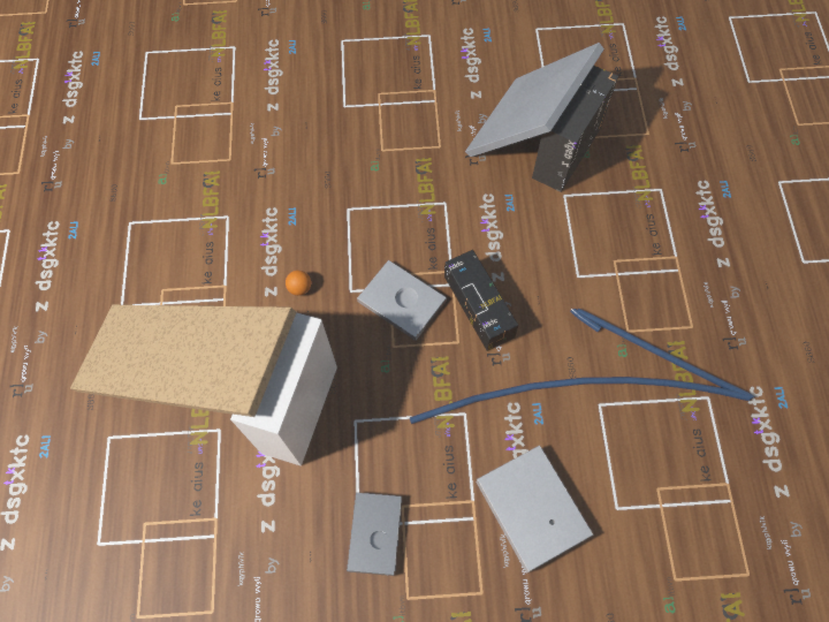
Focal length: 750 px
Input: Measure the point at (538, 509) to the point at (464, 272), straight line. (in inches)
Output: 8.9
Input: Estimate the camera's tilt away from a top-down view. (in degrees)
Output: 23
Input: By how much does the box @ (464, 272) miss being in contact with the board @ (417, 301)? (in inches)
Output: 0.4
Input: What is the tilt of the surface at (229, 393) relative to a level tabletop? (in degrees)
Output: 32
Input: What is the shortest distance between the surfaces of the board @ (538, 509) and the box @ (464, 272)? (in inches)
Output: 4.1
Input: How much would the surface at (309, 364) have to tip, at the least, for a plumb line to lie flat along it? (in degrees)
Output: 2
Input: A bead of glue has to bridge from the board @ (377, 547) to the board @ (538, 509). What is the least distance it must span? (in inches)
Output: 2.7
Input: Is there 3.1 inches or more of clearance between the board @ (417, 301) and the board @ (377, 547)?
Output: yes
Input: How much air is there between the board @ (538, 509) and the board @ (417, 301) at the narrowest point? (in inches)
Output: 5.7
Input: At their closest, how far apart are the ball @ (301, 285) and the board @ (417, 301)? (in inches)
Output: 1.9
